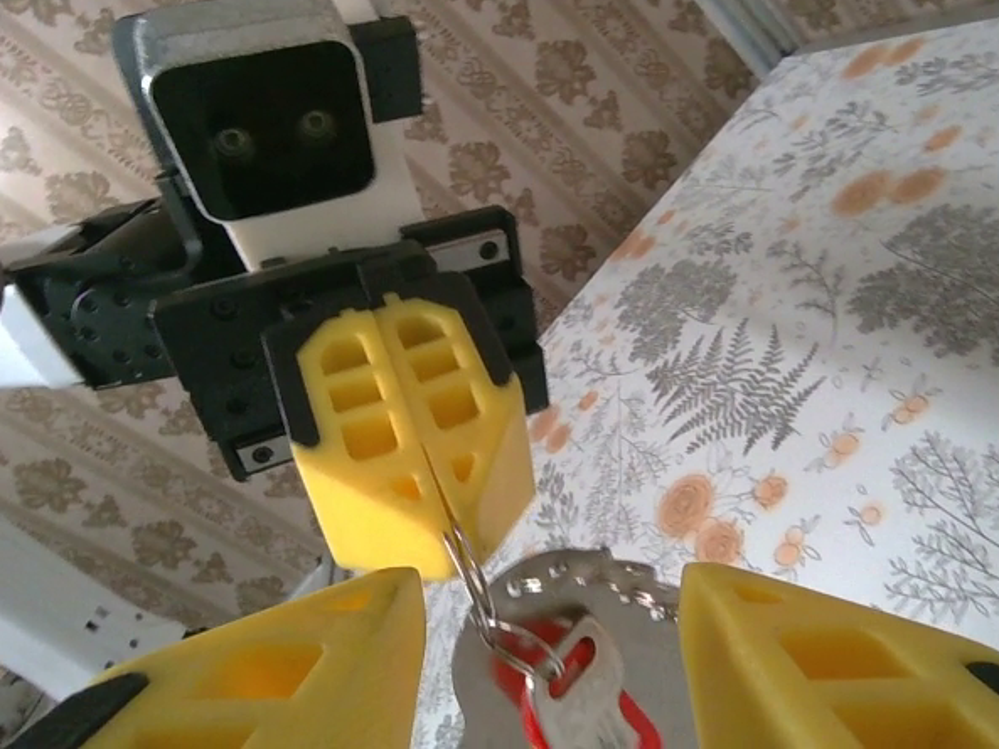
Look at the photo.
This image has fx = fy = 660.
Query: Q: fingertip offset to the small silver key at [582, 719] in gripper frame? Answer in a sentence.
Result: 0.7 centimeters to the right, 5.1 centimeters down and 1.7 centimeters forward to get there.
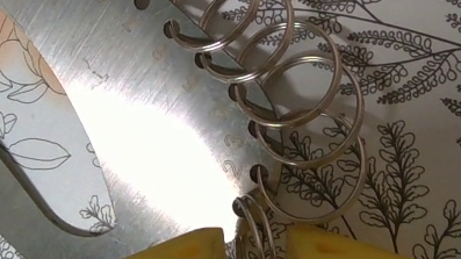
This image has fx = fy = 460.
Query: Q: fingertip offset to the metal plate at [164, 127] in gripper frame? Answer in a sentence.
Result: 2.1 centimeters to the left, 1.6 centimeters up and 2.1 centimeters forward to get there.
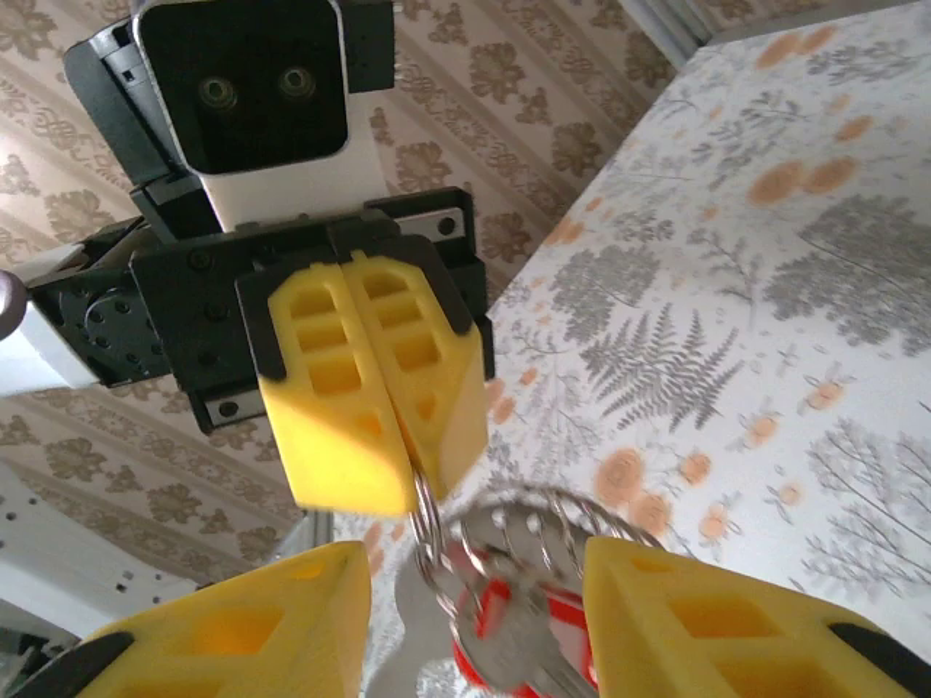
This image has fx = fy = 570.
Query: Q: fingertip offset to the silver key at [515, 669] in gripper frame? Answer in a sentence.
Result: 0.8 centimeters to the right, 3.5 centimeters down and 0.6 centimeters forward to get there.
